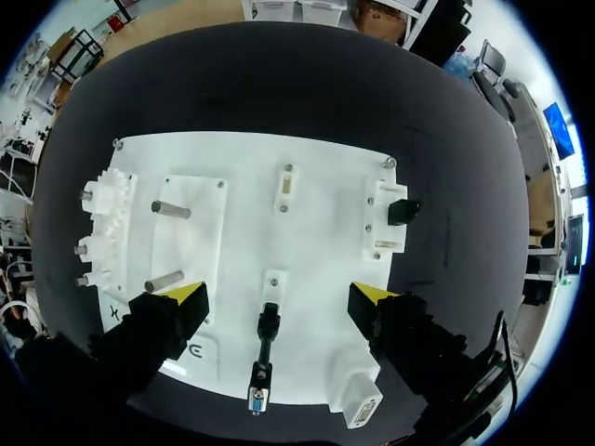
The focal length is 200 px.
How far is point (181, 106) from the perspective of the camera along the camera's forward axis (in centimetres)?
16.3

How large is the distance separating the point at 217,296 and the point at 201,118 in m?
0.16

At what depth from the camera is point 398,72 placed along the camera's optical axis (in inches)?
6.81

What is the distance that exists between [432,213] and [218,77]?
268mm

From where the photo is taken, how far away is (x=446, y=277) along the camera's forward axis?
0.15 meters

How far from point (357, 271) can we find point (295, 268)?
49 millimetres

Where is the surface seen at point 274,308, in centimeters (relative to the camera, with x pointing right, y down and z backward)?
(-0.8, 5.9, -11.8)

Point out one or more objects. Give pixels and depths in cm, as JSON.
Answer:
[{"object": "board", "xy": [316, 186], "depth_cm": 14.9}]

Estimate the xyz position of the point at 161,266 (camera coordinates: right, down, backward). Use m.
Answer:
(-0.104, 0.041, -0.136)

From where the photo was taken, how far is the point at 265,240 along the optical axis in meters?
0.14

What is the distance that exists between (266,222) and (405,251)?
127mm

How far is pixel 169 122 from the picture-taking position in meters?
0.16

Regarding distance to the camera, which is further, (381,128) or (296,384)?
(381,128)

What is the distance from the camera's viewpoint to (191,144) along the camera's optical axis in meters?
0.15

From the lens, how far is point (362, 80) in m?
0.17

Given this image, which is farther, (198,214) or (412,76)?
(412,76)

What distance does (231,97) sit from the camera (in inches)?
6.48

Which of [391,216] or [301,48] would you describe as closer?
[391,216]
